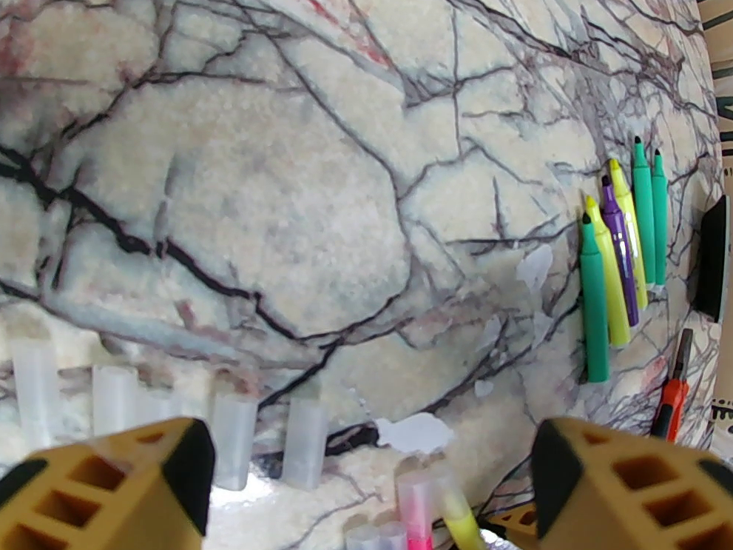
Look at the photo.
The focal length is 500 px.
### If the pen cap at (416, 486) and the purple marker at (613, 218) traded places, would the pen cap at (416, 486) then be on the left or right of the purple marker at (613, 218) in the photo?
Right

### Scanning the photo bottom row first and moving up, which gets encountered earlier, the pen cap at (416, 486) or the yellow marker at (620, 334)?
The pen cap

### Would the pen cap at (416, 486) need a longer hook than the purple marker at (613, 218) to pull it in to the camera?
No

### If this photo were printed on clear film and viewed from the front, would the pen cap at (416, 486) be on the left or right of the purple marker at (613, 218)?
Left

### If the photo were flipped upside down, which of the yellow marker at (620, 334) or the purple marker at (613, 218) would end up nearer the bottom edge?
The purple marker

